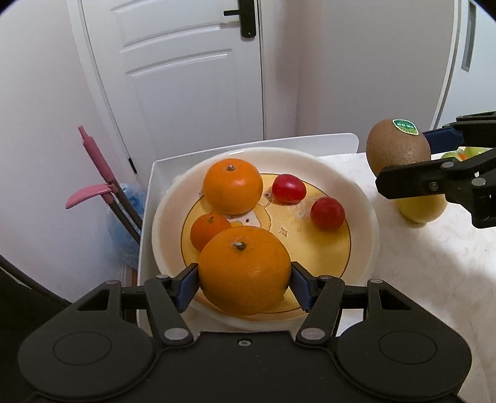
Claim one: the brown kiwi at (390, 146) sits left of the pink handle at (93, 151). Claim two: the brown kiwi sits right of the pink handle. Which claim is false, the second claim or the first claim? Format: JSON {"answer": "the first claim"}
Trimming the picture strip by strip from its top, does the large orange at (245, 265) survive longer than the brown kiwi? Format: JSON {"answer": "yes"}
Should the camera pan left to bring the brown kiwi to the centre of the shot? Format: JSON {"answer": "no"}
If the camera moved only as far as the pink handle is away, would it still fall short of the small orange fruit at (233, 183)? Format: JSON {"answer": "no"}
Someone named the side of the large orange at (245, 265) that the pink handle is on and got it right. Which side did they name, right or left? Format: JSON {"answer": "left"}
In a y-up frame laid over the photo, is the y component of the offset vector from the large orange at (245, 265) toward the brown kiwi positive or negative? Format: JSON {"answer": "positive"}
